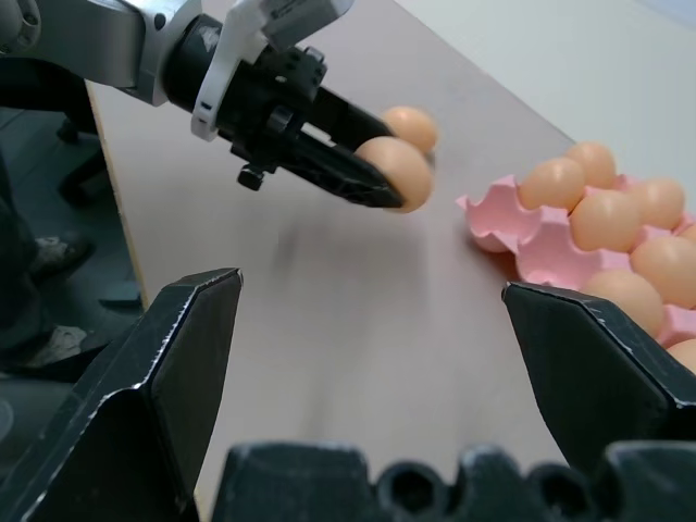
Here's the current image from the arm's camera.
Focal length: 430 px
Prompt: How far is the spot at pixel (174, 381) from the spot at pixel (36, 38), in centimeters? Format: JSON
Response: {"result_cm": 22.8}

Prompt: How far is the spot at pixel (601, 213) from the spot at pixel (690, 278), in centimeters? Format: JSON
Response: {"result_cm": 5.8}

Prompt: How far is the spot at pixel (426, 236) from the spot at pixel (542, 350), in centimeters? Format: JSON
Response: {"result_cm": 21.3}

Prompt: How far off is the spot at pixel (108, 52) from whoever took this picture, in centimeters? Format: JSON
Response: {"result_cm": 21.3}

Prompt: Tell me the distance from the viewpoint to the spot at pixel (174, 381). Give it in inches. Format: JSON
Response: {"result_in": 2.5}

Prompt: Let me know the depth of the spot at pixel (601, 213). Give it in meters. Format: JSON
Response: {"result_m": 0.263}

